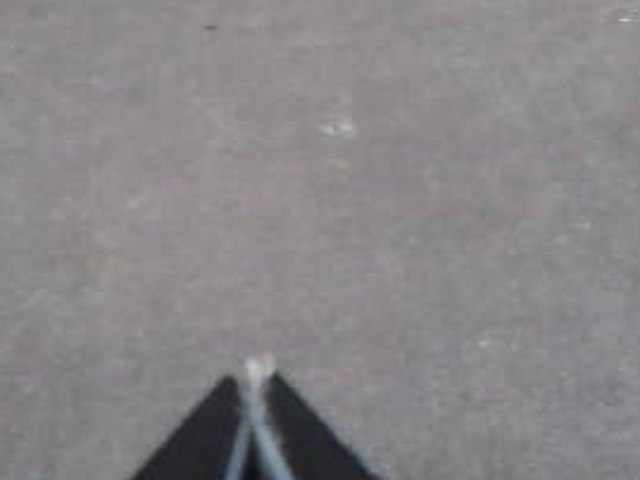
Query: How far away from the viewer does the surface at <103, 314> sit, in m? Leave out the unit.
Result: 0.324
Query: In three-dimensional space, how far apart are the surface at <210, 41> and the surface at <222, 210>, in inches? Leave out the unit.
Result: 5.3
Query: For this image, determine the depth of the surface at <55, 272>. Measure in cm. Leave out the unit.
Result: 33.9
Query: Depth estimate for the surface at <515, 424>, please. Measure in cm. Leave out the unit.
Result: 29.2
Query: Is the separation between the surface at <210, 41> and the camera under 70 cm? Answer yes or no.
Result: yes
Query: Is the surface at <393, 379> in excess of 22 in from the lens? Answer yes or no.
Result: no
